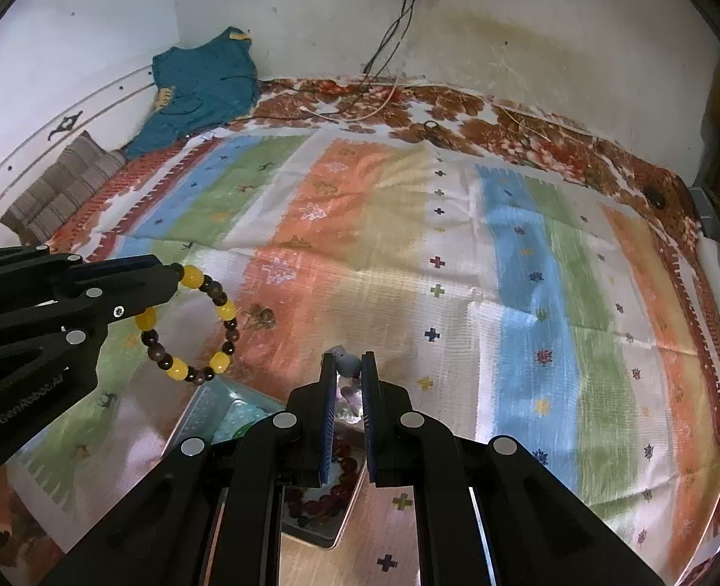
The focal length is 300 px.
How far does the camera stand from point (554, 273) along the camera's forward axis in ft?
1.171

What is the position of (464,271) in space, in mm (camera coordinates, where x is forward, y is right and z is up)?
(362, 132, 27)

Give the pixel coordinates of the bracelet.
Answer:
(187, 332)

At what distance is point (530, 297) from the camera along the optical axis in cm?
32.8

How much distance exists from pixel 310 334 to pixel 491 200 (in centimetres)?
38.3

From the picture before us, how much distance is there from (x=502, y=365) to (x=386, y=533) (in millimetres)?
201

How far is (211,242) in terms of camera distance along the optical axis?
38.0 centimetres

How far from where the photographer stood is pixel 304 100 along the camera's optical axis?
0.726m

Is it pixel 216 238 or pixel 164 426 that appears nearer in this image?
pixel 164 426

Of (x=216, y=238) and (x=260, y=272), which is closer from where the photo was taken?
(x=260, y=272)

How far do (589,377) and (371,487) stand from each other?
0.914 feet

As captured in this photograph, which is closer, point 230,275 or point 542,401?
point 542,401

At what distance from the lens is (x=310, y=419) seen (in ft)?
0.259

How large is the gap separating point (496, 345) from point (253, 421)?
25.6 cm

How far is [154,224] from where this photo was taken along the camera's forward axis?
41.4 centimetres

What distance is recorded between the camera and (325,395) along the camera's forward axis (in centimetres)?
9.0

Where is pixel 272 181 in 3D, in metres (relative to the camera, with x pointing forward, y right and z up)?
(0.479, -0.151, 0.195)

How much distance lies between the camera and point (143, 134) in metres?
0.609
